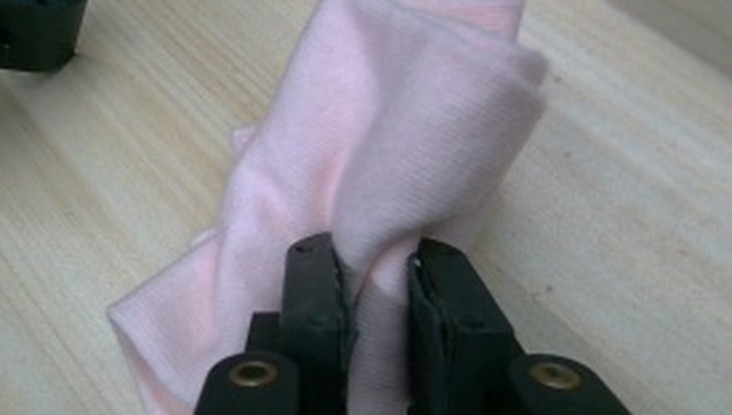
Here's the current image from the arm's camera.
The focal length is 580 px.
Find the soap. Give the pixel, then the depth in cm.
not visible

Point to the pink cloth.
(397, 102)

